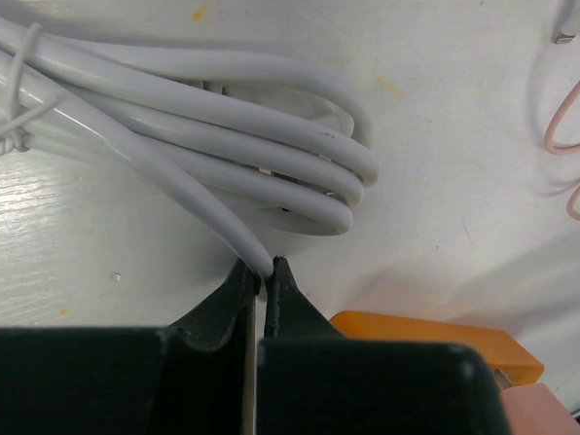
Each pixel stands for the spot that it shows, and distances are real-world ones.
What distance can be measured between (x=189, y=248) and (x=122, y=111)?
0.192 ft

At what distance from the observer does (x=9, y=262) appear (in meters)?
0.118

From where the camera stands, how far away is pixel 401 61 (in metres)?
0.138

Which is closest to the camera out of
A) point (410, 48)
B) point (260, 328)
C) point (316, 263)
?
point (260, 328)

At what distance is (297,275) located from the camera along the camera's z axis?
167mm

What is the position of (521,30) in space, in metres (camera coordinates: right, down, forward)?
(0.092, -0.074, 0.152)

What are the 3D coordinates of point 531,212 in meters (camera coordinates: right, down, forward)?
(0.133, -0.003, 0.211)

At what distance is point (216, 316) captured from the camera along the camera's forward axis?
3.37 inches

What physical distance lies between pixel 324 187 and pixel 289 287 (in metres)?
0.033

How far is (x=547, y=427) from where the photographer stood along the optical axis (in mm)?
171

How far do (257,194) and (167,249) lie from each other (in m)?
0.047

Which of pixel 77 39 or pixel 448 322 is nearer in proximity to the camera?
pixel 77 39

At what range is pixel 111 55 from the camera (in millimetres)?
94

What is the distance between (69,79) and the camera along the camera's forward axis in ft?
0.301

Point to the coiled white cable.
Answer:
(217,127)

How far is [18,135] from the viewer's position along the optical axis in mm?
95

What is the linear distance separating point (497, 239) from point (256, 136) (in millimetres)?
165

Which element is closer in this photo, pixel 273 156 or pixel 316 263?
pixel 273 156
